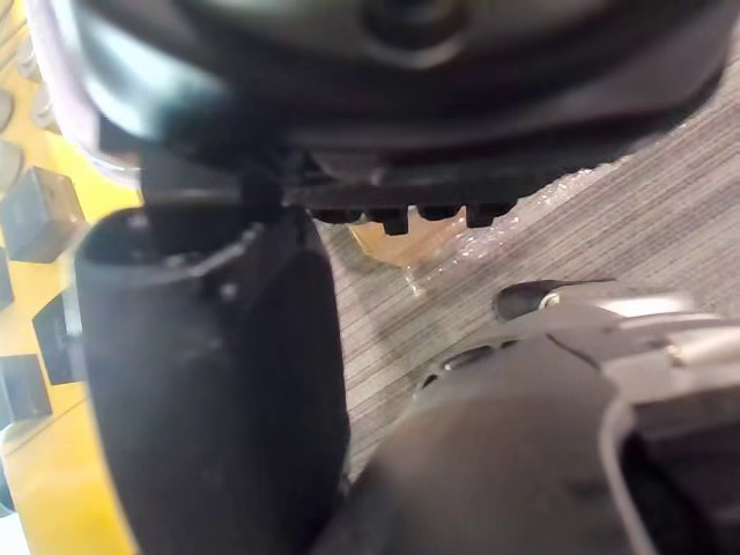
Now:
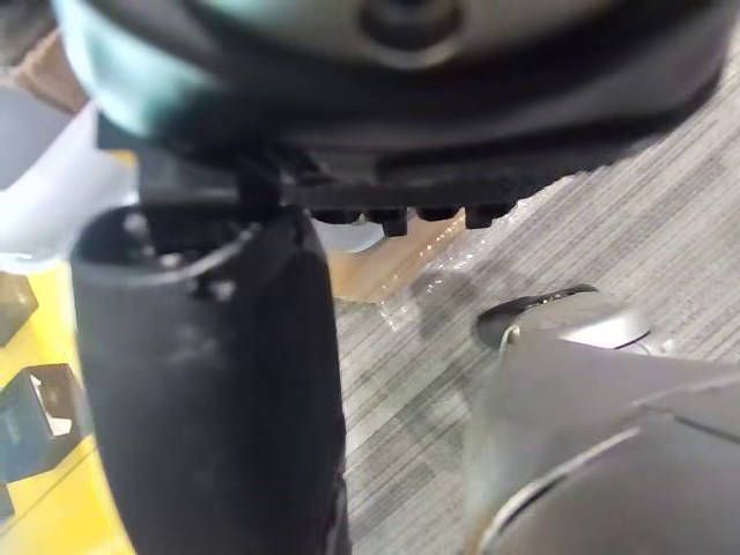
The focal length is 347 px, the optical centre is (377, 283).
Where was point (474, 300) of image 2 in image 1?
[499, 276]
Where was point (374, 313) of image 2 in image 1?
[398, 277]
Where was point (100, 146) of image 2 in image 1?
on the gripper
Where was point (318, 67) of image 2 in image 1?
on the gripper
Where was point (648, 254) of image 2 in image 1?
[680, 253]
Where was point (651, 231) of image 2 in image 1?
[689, 231]
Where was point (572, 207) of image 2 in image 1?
[614, 196]
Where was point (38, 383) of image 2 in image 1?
hidden
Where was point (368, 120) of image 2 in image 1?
on the gripper
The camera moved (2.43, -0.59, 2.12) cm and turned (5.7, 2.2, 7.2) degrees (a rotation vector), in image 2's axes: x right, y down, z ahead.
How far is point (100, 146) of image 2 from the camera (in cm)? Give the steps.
In image 1: it moves with the camera, so can't triangulate
Depth by eye ≈ 5.8 cm
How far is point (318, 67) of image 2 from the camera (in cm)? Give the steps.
In image 1: it moves with the camera, so can't triangulate
Depth by eye ≈ 4.4 cm
